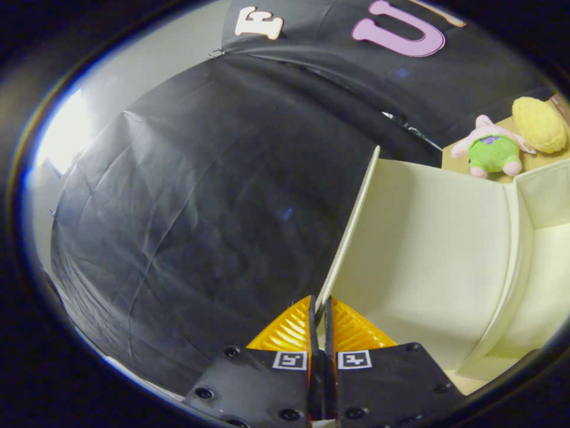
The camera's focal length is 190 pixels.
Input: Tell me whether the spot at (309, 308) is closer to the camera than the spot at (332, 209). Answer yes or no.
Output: yes
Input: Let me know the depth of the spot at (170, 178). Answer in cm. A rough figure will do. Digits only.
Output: 46
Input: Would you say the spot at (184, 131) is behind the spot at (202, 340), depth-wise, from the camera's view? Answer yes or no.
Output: yes
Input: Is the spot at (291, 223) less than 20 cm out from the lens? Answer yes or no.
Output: no
